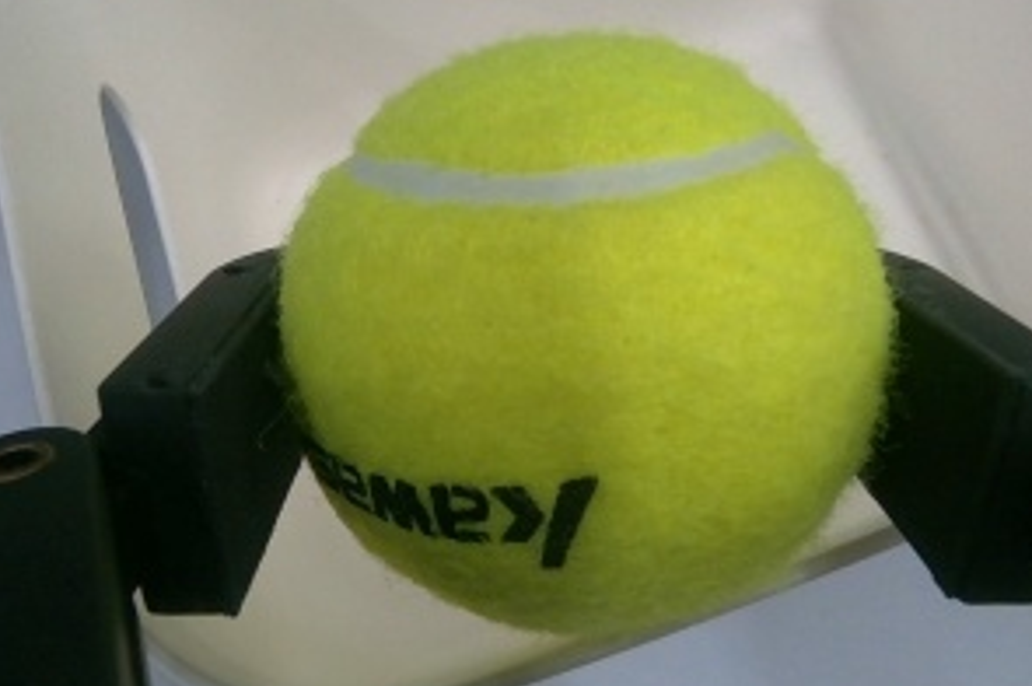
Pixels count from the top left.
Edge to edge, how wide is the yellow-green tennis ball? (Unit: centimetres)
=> 6.0cm
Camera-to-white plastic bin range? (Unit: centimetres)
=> Approximately 23.8cm.
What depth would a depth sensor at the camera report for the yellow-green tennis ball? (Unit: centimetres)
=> Its depth is about 6.5cm.
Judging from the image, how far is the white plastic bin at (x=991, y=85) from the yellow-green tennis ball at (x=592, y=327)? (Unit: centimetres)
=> They're about 23.7cm apart.
